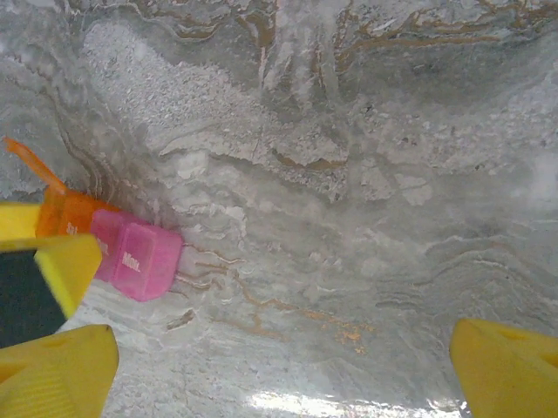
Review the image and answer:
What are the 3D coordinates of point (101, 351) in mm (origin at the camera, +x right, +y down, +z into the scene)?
(-46, 37, 87)

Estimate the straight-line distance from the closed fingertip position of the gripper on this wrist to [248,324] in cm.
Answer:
9.2

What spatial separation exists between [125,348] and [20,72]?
0.842 ft

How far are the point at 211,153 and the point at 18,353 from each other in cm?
13.8

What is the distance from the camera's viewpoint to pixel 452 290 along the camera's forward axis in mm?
137

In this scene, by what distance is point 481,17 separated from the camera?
5.35 inches

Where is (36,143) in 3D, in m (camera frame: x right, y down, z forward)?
(-0.203, -0.055, 0.280)

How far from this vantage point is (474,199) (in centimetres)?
13.5

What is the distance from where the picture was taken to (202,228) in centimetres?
19.6

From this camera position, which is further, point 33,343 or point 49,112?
point 49,112

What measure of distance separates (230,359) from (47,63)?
27.6 cm

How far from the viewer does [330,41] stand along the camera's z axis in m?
0.17

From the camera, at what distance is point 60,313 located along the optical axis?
5.87 inches

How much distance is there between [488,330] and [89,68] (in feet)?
0.95

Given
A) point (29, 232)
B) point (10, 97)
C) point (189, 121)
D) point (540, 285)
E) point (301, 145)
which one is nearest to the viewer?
point (540, 285)

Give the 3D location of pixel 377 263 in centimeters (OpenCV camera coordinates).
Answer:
(4.3, 2.4, 15.1)

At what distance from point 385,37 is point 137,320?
0.21 metres

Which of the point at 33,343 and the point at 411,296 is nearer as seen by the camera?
the point at 33,343

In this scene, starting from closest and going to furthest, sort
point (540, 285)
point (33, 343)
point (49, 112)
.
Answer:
1. point (33, 343)
2. point (540, 285)
3. point (49, 112)

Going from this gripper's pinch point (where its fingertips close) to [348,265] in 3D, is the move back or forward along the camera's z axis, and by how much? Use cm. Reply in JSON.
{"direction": "forward", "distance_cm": 6.3}

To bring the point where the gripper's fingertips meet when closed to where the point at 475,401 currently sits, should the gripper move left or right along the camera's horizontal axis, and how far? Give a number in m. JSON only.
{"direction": "right", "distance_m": 0.048}

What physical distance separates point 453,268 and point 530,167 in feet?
0.16

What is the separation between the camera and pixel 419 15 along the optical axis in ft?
0.48

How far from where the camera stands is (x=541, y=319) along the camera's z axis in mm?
123

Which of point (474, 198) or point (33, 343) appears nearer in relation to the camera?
point (33, 343)

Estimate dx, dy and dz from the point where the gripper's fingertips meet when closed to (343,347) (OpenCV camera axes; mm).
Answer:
(28, 28, 63)

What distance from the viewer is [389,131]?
0.15 m
